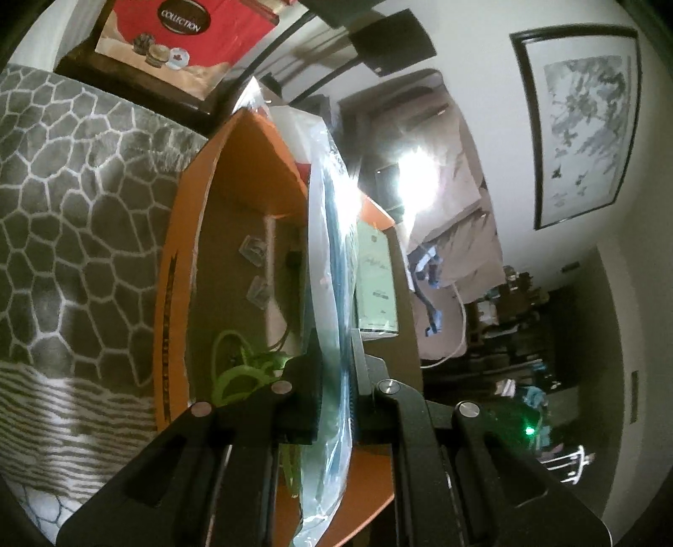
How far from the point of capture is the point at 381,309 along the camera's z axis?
256 mm

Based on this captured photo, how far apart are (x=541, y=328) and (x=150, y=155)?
171.69 inches

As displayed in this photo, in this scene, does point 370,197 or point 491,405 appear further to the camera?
point 491,405

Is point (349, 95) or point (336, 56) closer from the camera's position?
point (336, 56)

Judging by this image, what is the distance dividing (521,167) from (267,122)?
1611 millimetres

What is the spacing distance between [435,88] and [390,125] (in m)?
0.271

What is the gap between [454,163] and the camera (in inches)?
35.44

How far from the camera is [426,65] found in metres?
0.731

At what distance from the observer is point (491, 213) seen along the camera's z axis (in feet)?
4.102

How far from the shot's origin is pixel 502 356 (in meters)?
3.076

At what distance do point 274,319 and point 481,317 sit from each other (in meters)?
2.657

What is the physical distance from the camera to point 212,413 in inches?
2.54

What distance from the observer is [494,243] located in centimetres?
148.7

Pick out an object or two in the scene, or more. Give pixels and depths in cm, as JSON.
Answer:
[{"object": "open orange cardboard box", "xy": [176, 261], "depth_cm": 12.4}]

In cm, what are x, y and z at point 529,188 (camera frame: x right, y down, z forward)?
(130.5, -55.4, 130.6)

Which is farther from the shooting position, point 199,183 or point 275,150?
point 275,150

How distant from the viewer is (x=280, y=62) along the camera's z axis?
0.732 metres

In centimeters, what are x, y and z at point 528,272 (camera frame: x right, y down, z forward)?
(238.4, 0.8, 253.1)
